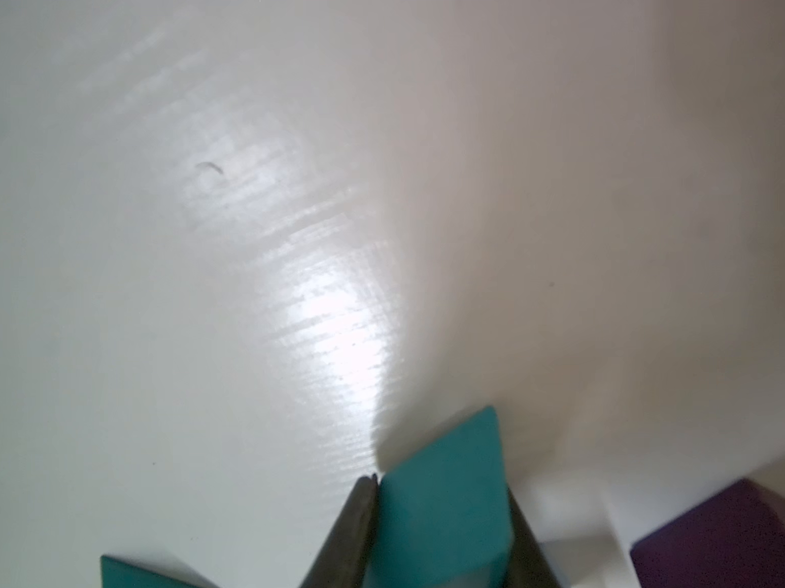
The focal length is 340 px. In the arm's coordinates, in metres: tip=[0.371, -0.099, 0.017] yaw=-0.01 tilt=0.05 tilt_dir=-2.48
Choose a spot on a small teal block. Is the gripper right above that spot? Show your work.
Small teal block: pixel (420, 492)
Where the gripper would land: (433, 471)
Offset right in the picture ≈ -0.003 m
Offset up in the picture ≈ 0.011 m (as if seen from straight overhead; perspective puts the point's pixel below the landing spot)
Picture right, in the arm's axes = (cos(yaw), sin(yaw)) = (cos(-0.01), sin(-0.01)) = (1.000, -0.010)
Picture up, in the arm's axes = (-sin(yaw), cos(yaw)) = (0.010, 1.000)
Move = offset right * picture right + offset up * picture up = -0.003 * (1.000, -0.010) + 0.011 * (0.010, 1.000) = (-0.003, 0.011) m
Target = tip + move = (0.371, -0.099) + (-0.003, 0.011) = (0.368, -0.088) m
Length of the move = sqrt((-0.003)^2 + 0.011^2) = 0.011 m
Lined up (within 0.02 m)? 0.011 < 0.02, so yes
